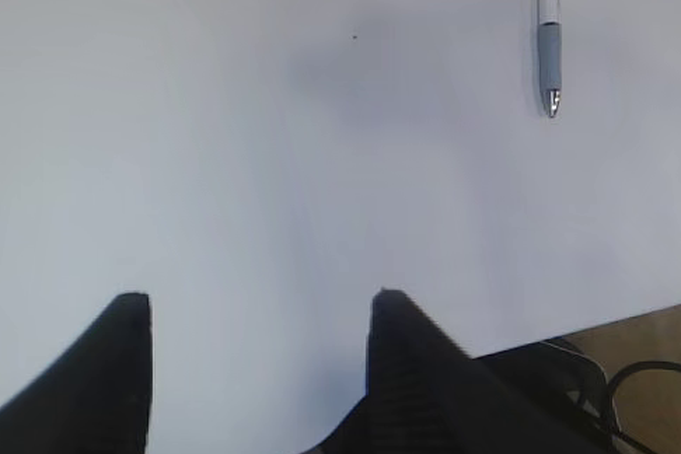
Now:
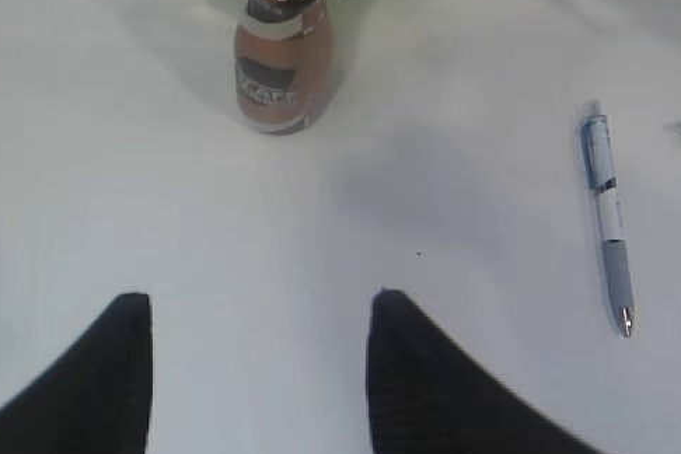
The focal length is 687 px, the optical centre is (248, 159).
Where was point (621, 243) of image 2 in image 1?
[556, 25]
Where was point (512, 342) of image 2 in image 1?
[440, 123]
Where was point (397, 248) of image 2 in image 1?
[333, 31]
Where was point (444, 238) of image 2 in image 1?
[382, 21]
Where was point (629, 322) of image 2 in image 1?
[555, 105]
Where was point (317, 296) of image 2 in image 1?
[249, 78]
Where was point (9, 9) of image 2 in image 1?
out of view
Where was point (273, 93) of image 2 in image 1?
out of view
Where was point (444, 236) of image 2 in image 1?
[382, 19]
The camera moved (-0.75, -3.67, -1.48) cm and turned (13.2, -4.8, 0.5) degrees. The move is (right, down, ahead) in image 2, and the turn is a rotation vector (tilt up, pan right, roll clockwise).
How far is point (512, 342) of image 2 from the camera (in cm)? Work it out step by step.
Same point in image 1: (440, 123)
Lens distortion: small
Corrected for the turn = (440, 123) rotated by (-13.2, 4.8, -0.5) degrees = (508, 282)
Parallax in y = 282 − 342 = -60 px
Pixels from centre = 282 − 159 = 123 px
Depth = (focal length × move down − pixels from centre × move ahead) ÷ parallax = (687 × (-3.67) − 123 × (-1.48)) ÷ (-60) = (-2521.29 − (-182.04)) ÷ (-60) = -2339.25 ÷ (-60) = 39.0 cm
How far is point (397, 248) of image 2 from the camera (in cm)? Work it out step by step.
Same point in image 1: (333, 31)
Lens distortion: small
Corrected for the turn = (333, 31) rotated by (-13.2, 4.8, -0.5) degrees = (390, 189)
Parallax in y = 189 − 248 = -59 px
Pixels from centre = 189 − 159 = 30 px
Depth = (focal length × move down − pixels from centre × move ahead) ÷ parallax = (687 × (-3.67) − 30 × (-1.48)) ÷ (-59) = (-2521.29 − (-44.4)) ÷ (-59) = -2476.89 ÷ (-59) = 42.0 cm
